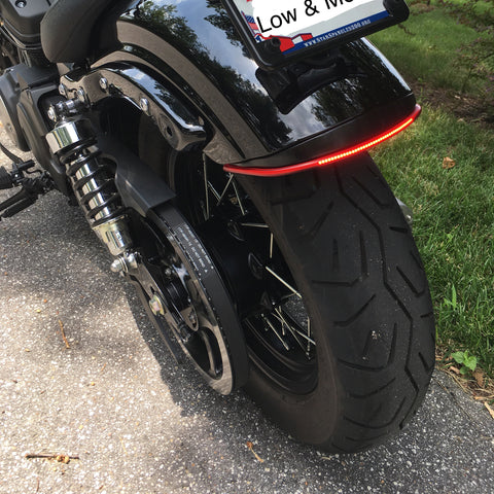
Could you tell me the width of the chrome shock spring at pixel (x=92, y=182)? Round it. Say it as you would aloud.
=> Six centimetres
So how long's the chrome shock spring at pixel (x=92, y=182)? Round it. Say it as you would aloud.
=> Twenty-four centimetres
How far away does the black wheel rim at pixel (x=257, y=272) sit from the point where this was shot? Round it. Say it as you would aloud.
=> One hundred five centimetres
